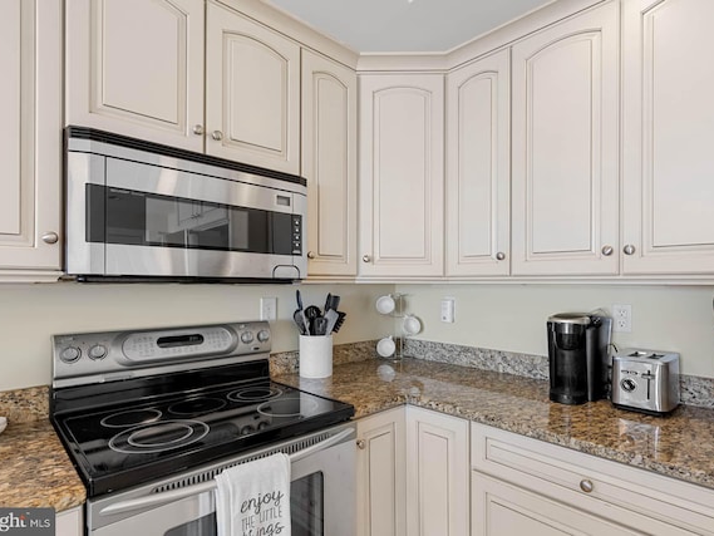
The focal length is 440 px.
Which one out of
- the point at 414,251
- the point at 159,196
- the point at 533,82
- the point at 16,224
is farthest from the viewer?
the point at 414,251

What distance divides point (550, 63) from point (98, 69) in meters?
1.48

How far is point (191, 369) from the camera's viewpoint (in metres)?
1.69

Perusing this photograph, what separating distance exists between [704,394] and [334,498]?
1293 mm

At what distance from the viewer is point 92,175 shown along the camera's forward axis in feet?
3.91

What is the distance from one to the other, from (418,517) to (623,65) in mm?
1729

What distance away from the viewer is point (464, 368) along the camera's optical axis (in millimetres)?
2141

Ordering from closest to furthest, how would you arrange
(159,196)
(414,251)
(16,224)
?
(16,224)
(159,196)
(414,251)

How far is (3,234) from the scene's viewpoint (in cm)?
110

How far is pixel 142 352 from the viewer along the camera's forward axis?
1565mm

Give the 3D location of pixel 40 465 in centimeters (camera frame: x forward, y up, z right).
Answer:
(106, -46, -74)

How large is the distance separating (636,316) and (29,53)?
209cm

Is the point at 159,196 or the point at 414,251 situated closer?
the point at 159,196

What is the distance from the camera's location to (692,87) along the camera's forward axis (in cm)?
125

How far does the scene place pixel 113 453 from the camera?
109 centimetres

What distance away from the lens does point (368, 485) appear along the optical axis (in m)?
1.55

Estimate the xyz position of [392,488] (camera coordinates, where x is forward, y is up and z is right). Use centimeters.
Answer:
(164, -82, 13)

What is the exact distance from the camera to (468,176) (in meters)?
1.86

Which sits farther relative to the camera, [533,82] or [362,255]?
[362,255]

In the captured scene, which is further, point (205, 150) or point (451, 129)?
point (451, 129)

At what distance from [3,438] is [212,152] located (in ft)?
3.32

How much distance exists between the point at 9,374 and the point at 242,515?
86 centimetres

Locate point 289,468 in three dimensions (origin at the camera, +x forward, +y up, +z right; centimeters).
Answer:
(123, -56, -19)
